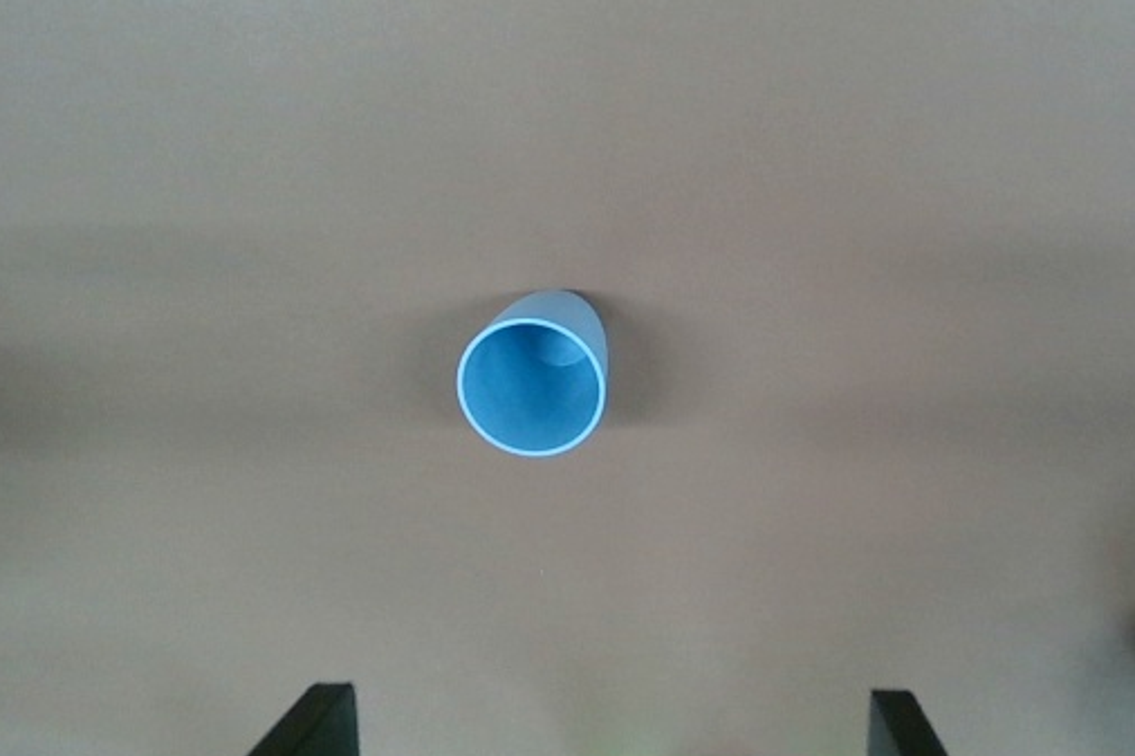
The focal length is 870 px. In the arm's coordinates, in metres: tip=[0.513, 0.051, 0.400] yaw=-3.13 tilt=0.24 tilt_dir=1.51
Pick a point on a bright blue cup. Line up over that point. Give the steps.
Bright blue cup: at (534, 366)
Going straight down, the gripper lands at: (663, 267)
Gap right in the image: about -0.080 m
Gap up in the image: about -0.056 m
Image right, in the arm's axes = (cos(yaw), sin(yaw)) = (cos(-3.13), sin(-3.13)) = (-1.000, -0.012)
Image up, in the arm's axes = (-sin(yaw), cos(yaw)) = (0.012, -1.000)
Move = gap right * image right + gap up * image up = -0.080 * (-1.000, -0.012) + (-0.056) * (0.012, -1.000) = (0.079, 0.057) m
Target = tip + move = (0.513, 0.051) + (0.079, 0.057) = (0.592, 0.108) m
Distance to move = sqrt(0.079^2 + 0.057^2) = 0.097 m
Lined up before moving (within 0.02 m)? 0.097 >= 0.02, so no
